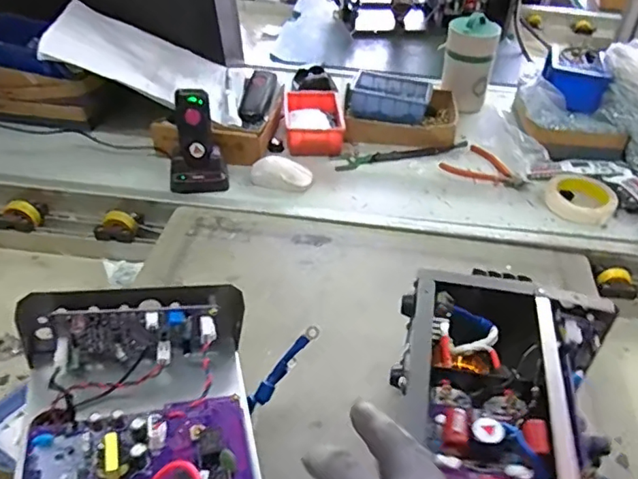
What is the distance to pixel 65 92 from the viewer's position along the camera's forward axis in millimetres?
913

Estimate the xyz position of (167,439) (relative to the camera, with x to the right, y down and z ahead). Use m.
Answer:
(-0.102, 0.135, 0.369)

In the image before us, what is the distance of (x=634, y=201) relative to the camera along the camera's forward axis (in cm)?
80.5

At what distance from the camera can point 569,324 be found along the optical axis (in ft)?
1.559

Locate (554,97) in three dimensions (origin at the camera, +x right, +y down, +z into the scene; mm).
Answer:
(413, -247, 929)

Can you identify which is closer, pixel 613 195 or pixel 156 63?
pixel 613 195

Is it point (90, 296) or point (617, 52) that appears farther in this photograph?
point (617, 52)

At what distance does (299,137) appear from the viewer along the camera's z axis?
2.945 ft

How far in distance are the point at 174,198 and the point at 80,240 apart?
0.145 metres

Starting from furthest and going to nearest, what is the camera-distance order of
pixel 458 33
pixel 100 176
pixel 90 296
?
pixel 458 33
pixel 100 176
pixel 90 296

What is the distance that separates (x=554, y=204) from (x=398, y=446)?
25.49 inches

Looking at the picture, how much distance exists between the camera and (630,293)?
728mm

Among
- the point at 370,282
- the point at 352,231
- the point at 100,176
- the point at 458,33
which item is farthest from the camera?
the point at 458,33

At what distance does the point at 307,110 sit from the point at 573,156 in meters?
0.475

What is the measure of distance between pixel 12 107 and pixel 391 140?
0.622 m

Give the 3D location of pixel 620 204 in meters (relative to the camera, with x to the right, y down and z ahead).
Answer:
(0.473, -0.056, 0.814)

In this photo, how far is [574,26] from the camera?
62.74 inches

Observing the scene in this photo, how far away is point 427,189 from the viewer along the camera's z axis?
86.1cm

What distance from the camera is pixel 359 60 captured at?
1320 millimetres

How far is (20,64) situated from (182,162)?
0.314m

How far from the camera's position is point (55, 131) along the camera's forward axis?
0.939 metres

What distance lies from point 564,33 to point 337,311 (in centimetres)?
137.2

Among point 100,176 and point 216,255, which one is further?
point 100,176
